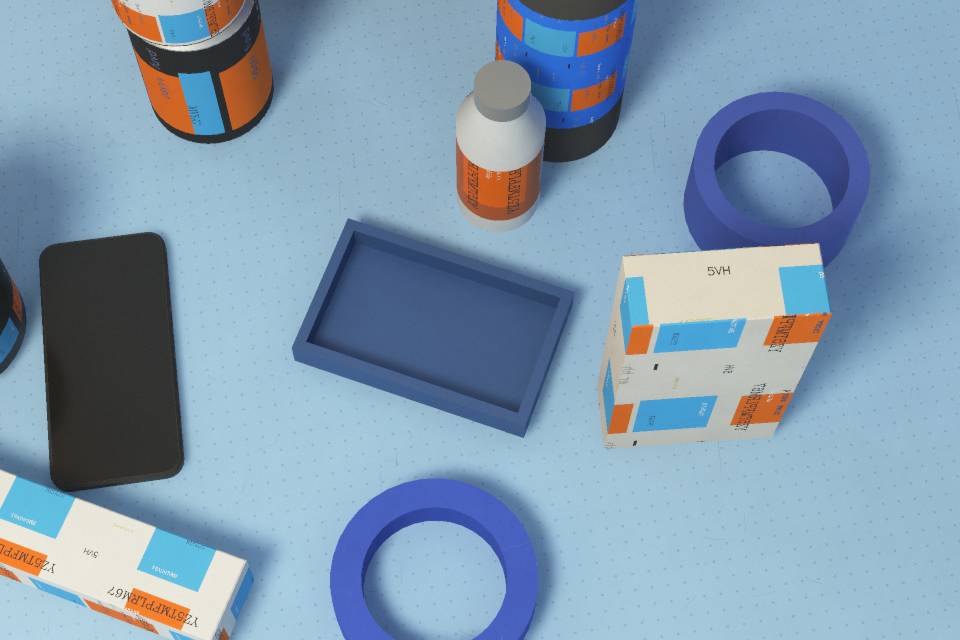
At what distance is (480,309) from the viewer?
0.98 m

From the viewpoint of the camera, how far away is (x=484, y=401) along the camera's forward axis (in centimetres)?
95.4

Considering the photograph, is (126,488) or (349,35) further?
(349,35)

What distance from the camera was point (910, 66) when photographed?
1.05 m

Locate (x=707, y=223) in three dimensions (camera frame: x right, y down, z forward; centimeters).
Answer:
(12.8, -5.4, 96.7)

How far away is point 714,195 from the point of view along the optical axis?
957 mm

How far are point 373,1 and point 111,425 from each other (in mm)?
314

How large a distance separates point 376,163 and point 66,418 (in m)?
0.23

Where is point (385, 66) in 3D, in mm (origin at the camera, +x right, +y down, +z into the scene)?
(-57, -154, 1044)

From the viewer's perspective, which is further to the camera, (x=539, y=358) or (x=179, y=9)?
(x=539, y=358)

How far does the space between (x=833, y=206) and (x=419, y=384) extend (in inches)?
10.57

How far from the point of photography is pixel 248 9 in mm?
933

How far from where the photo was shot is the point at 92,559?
880mm

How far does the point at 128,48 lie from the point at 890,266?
0.47 meters

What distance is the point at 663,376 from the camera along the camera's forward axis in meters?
0.85

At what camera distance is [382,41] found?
1051mm
